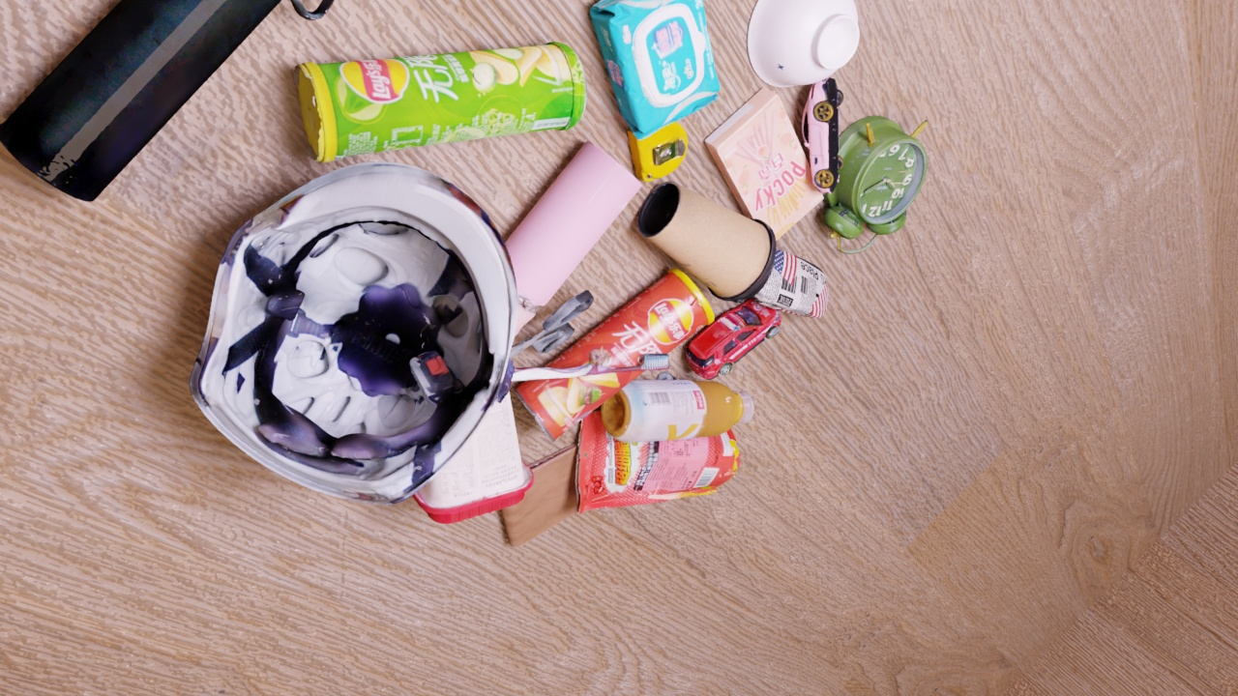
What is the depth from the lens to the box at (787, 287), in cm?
100.9
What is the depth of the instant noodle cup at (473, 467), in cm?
86.1
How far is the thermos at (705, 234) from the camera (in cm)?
90.2
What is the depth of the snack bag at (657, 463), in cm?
105.2
